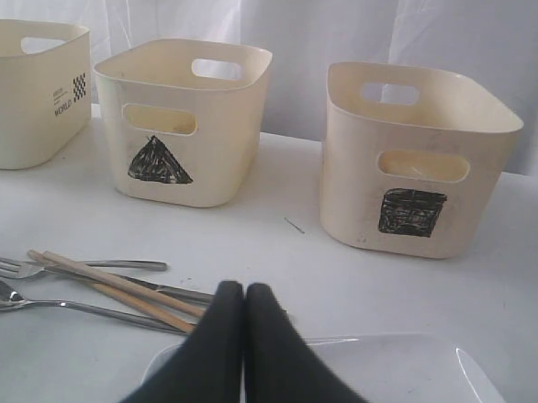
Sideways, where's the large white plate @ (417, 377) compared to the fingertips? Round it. right 13 cm
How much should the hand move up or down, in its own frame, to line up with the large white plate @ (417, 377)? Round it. down 17 cm
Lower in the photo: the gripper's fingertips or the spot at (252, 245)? the gripper's fingertips
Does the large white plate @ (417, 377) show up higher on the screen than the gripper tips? no
